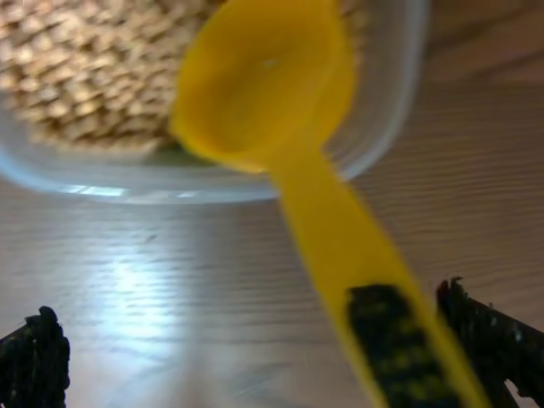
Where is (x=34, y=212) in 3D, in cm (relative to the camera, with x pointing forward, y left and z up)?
(19.7, 13.5, -0.5)

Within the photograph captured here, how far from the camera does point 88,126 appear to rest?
0.141 meters

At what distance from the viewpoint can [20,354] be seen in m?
0.075

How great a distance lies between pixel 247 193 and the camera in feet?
0.459

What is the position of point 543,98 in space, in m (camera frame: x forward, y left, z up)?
(0.221, -0.153, 0.060)

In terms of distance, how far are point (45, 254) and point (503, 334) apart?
221 millimetres

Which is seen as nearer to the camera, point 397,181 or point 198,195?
point 198,195

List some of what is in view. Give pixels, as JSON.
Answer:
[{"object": "bright yellow scoop", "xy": [308, 193]}, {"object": "clear tub", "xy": [49, 170]}]

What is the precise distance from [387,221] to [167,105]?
0.483 feet

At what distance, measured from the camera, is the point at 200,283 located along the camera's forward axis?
22.5 cm

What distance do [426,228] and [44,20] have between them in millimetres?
224

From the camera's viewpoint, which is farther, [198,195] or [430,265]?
[430,265]

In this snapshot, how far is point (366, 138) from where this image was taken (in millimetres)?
136

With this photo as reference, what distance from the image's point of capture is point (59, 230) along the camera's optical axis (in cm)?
20.2

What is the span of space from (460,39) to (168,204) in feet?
0.597

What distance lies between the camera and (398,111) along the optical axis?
13.5 centimetres

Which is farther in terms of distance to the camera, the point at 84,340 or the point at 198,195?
the point at 84,340

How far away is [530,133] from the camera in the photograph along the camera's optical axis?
0.227m
